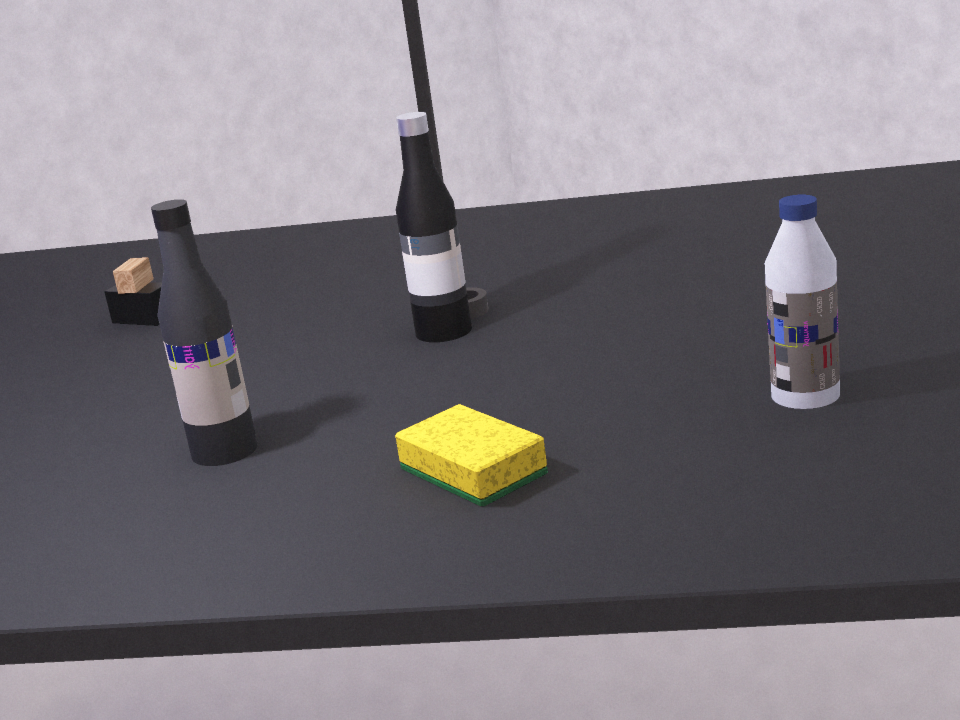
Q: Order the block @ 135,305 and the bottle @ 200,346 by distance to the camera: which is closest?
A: The bottle
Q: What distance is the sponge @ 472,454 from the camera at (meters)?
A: About 1.06 m
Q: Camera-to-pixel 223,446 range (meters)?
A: About 1.17 m
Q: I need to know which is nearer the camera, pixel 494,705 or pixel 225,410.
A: Pixel 225,410
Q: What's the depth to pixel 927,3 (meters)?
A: About 3.12 m
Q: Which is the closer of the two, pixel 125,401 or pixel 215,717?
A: Pixel 125,401
